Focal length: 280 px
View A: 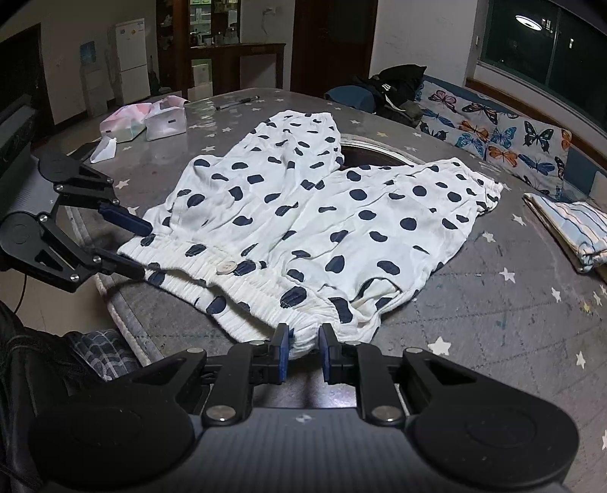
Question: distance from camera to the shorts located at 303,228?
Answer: That's 28.4 centimetres.

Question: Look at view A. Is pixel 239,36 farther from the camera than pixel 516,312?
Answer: yep

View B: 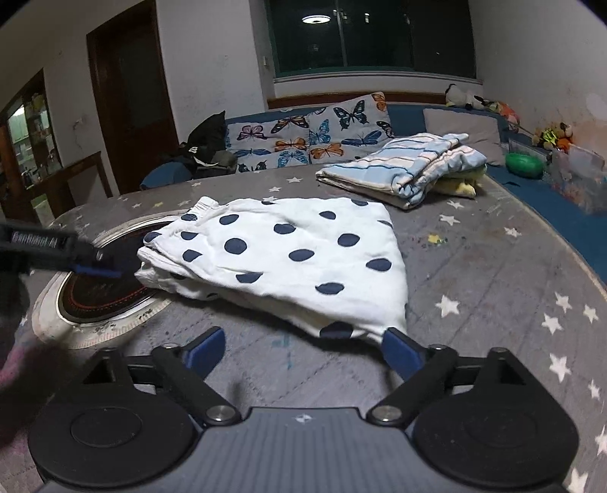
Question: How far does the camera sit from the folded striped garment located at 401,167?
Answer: About 34.9 centimetres from the camera.

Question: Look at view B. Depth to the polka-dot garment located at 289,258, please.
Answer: Estimated at 22.9 centimetres.

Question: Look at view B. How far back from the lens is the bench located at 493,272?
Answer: About 22.5 centimetres.

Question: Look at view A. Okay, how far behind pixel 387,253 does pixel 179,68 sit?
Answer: About 288.0 centimetres.

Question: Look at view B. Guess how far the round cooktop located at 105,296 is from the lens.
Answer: The round cooktop located at 105,296 sits about 27.6 centimetres away.

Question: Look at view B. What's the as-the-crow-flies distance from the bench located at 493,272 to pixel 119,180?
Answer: That's roughly 299.3 centimetres.

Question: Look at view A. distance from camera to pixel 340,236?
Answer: Roughly 27.7 centimetres from the viewpoint.

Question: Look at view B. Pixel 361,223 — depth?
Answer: Its depth is about 27.7 centimetres.

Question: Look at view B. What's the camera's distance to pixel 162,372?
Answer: The camera is 7.6 centimetres from pixel 162,372.

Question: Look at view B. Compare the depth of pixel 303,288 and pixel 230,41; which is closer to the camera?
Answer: That would be pixel 303,288.

